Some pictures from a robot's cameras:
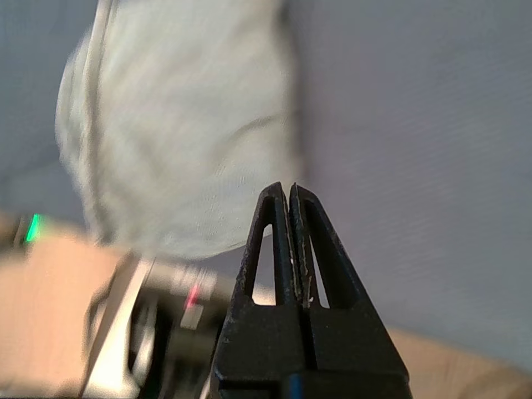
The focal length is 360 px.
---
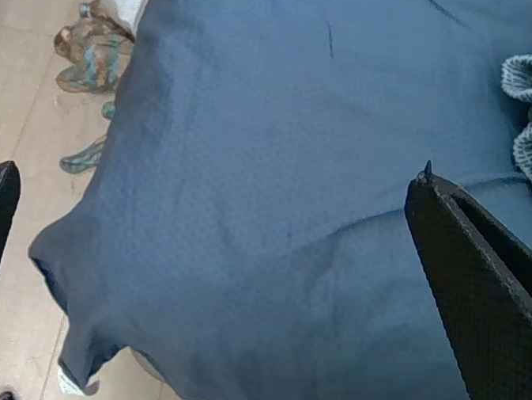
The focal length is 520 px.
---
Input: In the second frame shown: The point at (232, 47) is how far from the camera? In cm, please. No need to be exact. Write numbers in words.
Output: forty-five centimetres
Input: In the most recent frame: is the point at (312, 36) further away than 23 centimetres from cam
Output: yes
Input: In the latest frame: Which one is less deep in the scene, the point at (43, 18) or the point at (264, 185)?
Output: the point at (264, 185)
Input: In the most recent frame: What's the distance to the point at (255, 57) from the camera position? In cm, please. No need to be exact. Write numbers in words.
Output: forty-five centimetres
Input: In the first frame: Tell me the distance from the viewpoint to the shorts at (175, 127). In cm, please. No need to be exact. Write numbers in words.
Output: forty centimetres
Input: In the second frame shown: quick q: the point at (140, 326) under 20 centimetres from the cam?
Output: no
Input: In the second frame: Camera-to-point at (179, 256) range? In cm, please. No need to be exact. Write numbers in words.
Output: thirty-seven centimetres
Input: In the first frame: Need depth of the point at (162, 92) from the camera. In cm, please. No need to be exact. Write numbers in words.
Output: forty centimetres
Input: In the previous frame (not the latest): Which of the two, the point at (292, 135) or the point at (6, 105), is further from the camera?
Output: the point at (6, 105)
